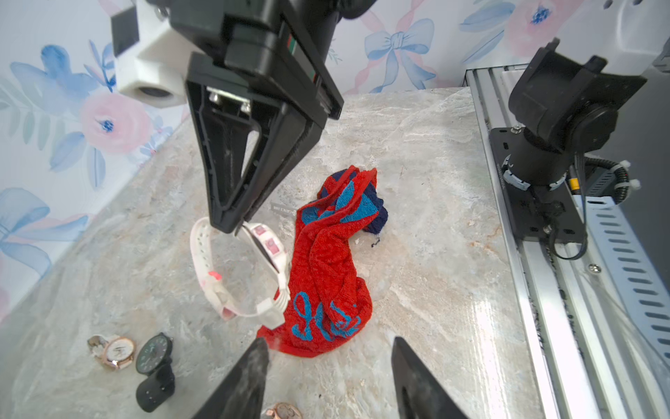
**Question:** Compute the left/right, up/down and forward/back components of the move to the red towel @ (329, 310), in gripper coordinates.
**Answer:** 0.001 m to the left; 0.112 m down; 0.118 m forward

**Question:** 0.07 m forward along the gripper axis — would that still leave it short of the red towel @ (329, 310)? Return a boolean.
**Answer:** True

